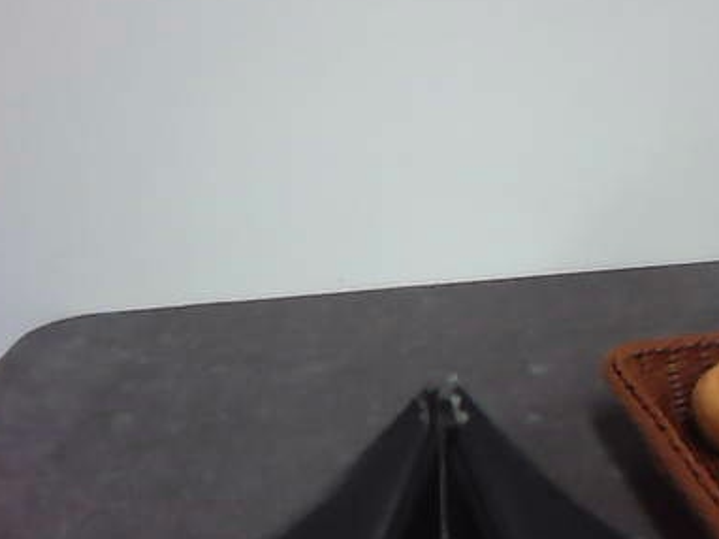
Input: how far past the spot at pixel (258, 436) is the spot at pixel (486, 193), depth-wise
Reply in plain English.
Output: The spot at pixel (486, 193) sits 20.6cm further back.
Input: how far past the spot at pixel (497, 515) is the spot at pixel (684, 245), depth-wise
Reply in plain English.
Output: The spot at pixel (684, 245) sits 72.7cm further back.
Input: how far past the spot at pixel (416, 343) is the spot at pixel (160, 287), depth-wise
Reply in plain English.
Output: The spot at pixel (160, 287) sits 11.2cm further back.
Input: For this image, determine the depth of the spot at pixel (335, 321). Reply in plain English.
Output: I'd say 75.6cm.
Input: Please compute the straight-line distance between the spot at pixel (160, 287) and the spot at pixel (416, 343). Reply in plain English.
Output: Estimated: 25.8cm.
